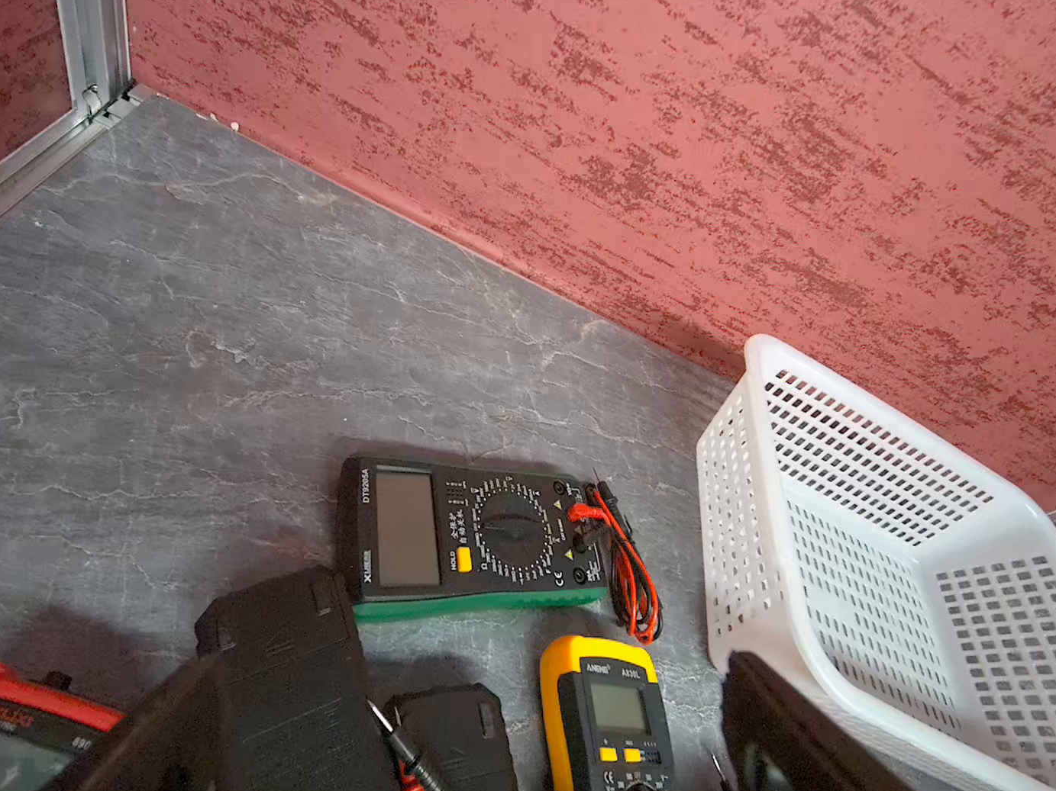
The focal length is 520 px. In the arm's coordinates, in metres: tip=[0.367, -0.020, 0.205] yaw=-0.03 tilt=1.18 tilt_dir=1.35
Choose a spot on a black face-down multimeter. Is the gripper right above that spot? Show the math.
Black face-down multimeter: pixel (289, 689)
Going straight down, the gripper lands at: (314, 755)
Offset right in the image ≈ -0.013 m
Offset up in the image ≈ 0.022 m
Image right, in the arm's axes = (cos(yaw), sin(yaw)) = (cos(-0.03), sin(-0.03)) = (1.000, -0.030)
Image up, in the arm's axes = (-sin(yaw), cos(yaw)) = (0.030, 1.000)
Move = offset right × image right + offset up × image up = -0.013 × (1.000, -0.030) + 0.022 × (0.030, 1.000) = (-0.012, 0.022) m
Goal = tip + move = (0.367, -0.020) + (-0.012, 0.022) = (0.355, 0.002) m
Distance to move = √((-0.012)² + 0.022²) = 0.025 m
Lined up (within 0.02 m)? 0.025 ≥ 0.02, so no
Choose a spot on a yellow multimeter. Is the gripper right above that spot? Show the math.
Yellow multimeter: pixel (608, 712)
Going straight down, the gripper lands at: (314, 755)
Offset right in the image ≈ 0.153 m
Offset up in the image ≈ 0.024 m
Image right, in the arm's axes = (cos(yaw), sin(yaw)) = (cos(-0.03), sin(-0.03)) = (1.000, -0.030)
Image up, in the arm's axes = (-sin(yaw), cos(yaw)) = (0.030, 1.000)
Move = offset right × image right + offset up × image up = 0.153 × (1.000, -0.030) + 0.024 × (0.030, 1.000) = (0.154, 0.019) m
Goal = tip + move = (0.367, -0.020) + (0.154, 0.019) = (0.521, -0.001) m
Distance to move = √(0.154² + 0.019²) = 0.155 m
Lined up (within 0.02 m)? 0.155 ≥ 0.02, so no
